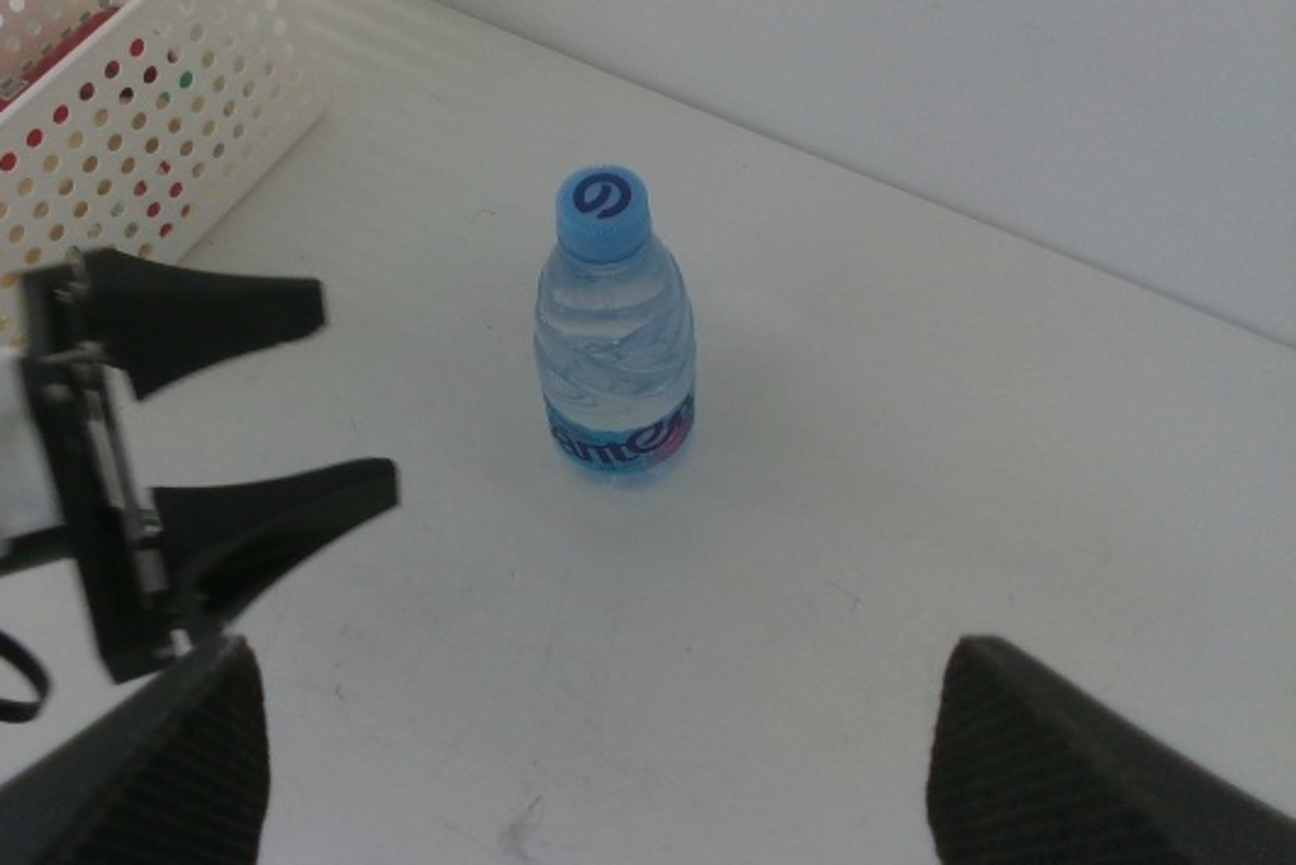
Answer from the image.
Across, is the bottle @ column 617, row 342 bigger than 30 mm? Yes.
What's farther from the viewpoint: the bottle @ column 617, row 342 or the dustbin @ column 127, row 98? dustbin
